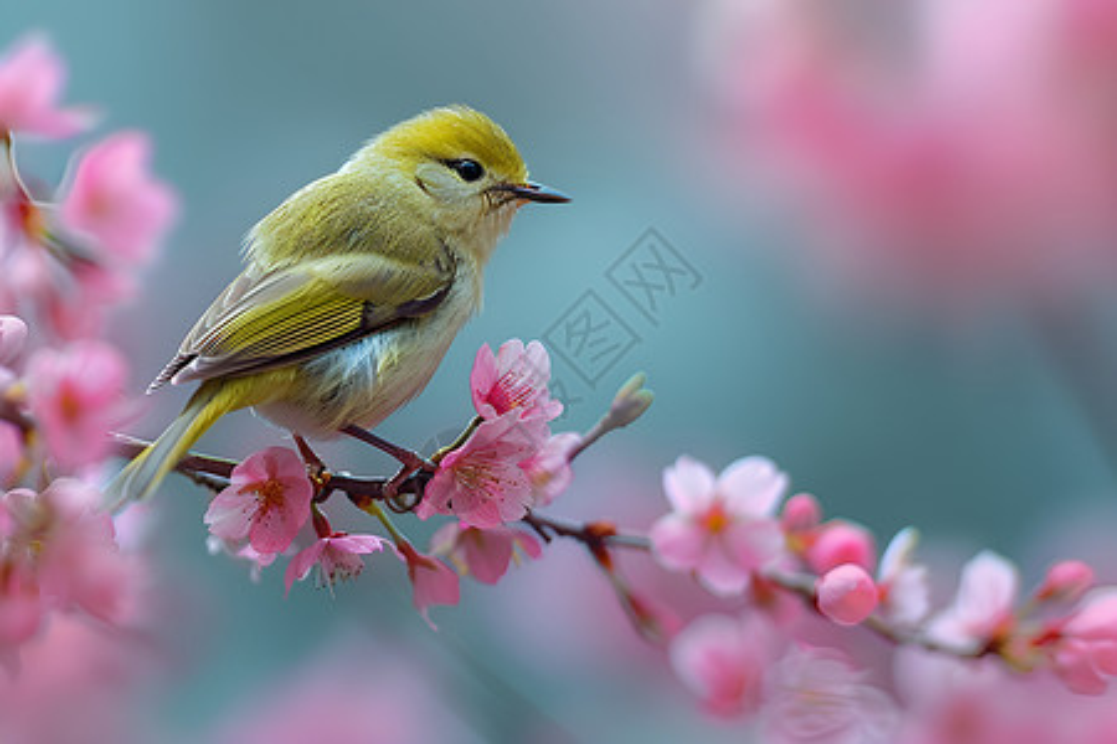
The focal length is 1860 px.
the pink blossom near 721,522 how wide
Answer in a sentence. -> That'd be about 0.9 inches.
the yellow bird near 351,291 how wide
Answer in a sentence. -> That'd be about 1.6 inches.
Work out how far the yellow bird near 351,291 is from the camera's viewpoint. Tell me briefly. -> 13.2 inches or so.
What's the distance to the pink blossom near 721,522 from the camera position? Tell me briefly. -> 12.9 inches, roughly.
